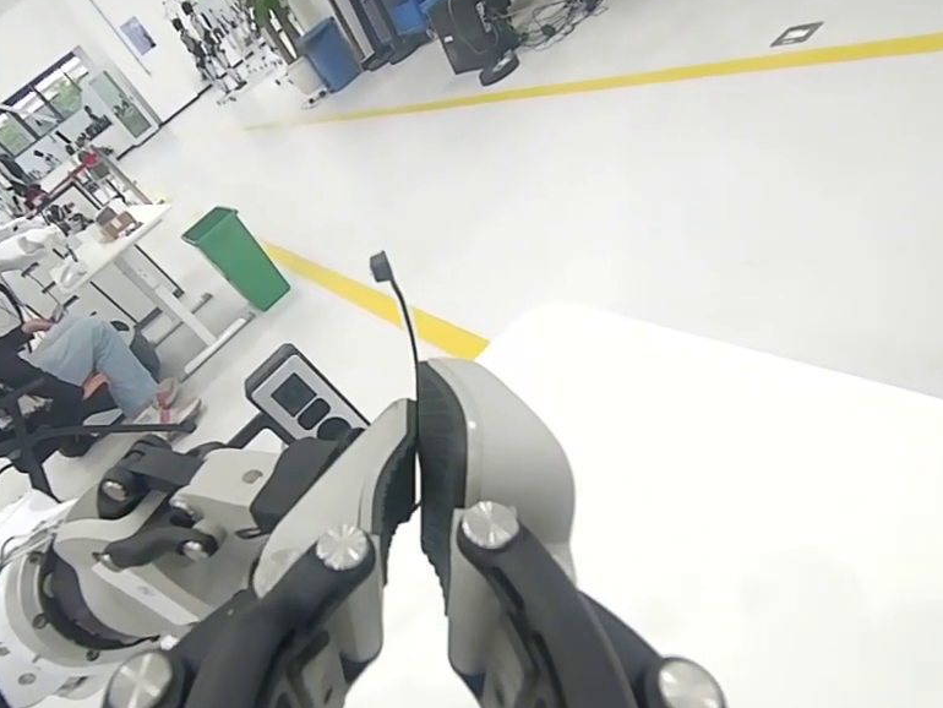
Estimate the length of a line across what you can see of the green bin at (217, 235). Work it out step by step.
Actual span ~ 49.9 cm
Edges: (202, 218), (281, 297)
Span in the image = sqrt((281 - 202)**2 + (297 - 218)**2) = 112 px
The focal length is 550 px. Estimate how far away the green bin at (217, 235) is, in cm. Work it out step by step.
Distance = focal length * actual span / span in the image = 550 * 49.9 / 112 = 245.0 cm
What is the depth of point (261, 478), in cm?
15.4
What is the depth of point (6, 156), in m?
4.805
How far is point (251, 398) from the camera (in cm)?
25.8
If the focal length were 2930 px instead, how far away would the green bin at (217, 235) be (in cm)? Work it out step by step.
Distance = focal length * actual span / span in the image = 2930 * 49.9 / 112 = 1305.4 cm
